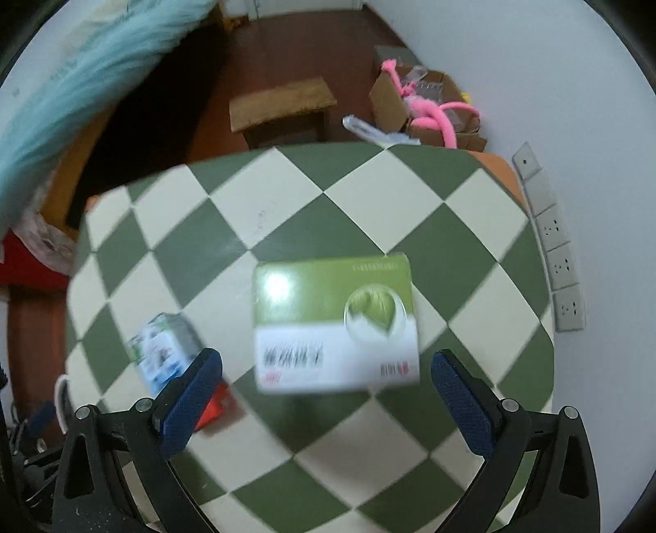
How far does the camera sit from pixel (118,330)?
~7.4 in
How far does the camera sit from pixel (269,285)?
~5.2 in
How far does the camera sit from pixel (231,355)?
~7.2 in
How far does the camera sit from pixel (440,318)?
~7.2 in
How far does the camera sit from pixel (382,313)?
~5.0 in
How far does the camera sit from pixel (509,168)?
~8.6 in
